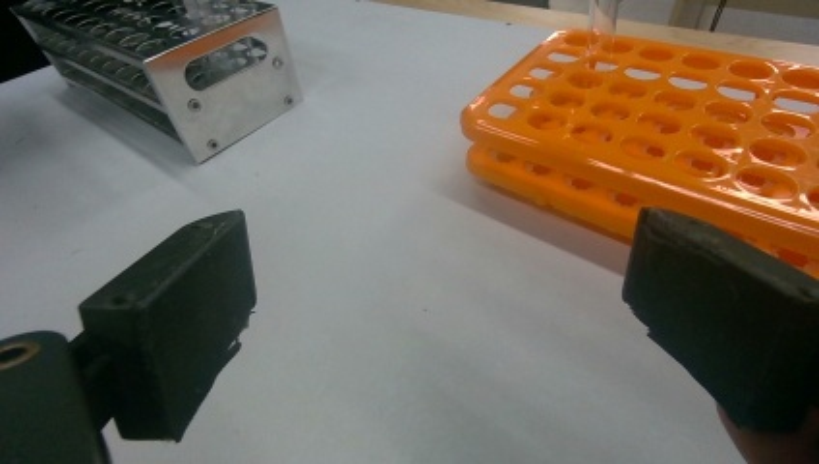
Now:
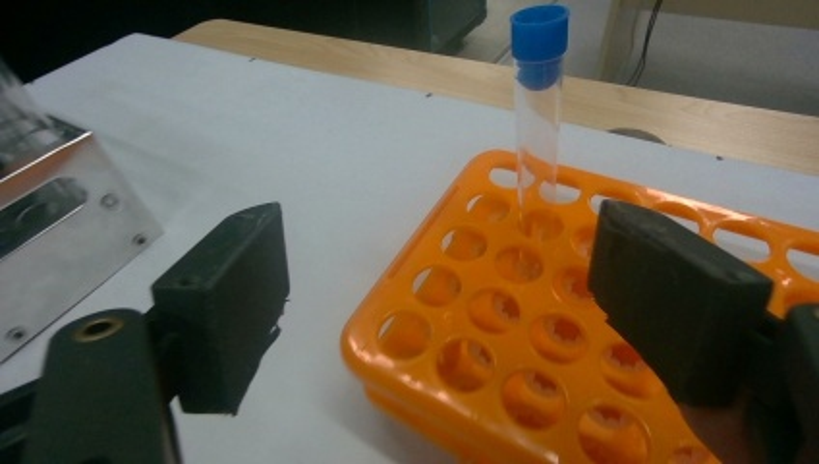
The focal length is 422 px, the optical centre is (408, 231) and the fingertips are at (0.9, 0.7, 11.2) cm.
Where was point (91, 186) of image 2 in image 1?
[269, 47]
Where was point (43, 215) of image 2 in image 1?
[238, 61]
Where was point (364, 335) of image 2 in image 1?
[478, 111]
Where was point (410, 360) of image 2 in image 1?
[510, 123]
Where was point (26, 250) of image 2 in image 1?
[228, 81]
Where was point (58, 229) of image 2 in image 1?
[247, 73]
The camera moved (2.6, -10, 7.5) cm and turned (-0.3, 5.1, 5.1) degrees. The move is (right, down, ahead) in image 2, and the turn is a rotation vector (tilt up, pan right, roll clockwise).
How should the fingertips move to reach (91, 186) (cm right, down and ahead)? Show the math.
In image 1: (269, 47)
Lens distortion: small
Corrected for the turn = (269, 47) rotated by (0.3, -5.1, -5.1) degrees = (209, 53)
Shift in y = 53 - 186 = -133 px
Pixels from centre = 53 - 231 = -178 px
Depth = (focal length · move down - pixels from centre · move ahead) / shift = (422 · (-10) - (-178) · 7.5) / (-133) = (-4220 - (-1335)) / (-133) = -2885 / (-133) = 21.7 cm
Right of the camera ≈ -16.5 cm
Down from the camera ≈ -2.3 cm
Offset = (right, down, depth) - fingertips = (-16.5, -2.3, 21.7) - (0.9, 0.7, 11.2) = (-17.4, -3.0, 10.5) cm
Between the fingers? no
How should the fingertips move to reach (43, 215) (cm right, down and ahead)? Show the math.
In image 1: (238, 61)
Lens distortion: small
Corrected for the turn = (238, 61) rotated by (0.3, -5.1, -5.1) degrees = (177, 69)
Shift in y = 69 - 215 = -146 px
Pixels from centre = 69 - 231 = -162 px
Depth = (focal length · move down - pixels from centre · move ahead) / shift = (422 · (-10) - (-162) · 7.5) / (-146) = (-4220 - (-1215)) / (-146) = -3005 / (-146) = 20.6 cm
Right of the camera ≈ -18.1 cm
Down from the camera ≈ -0.8 cm
Offset = (right, down, depth) - fingertips = (-18.1, -0.8, 20.6) - (0.9, 0.7, 11.2) = (-19.0, -1.5, 9.4) cm
Between the fingers? no
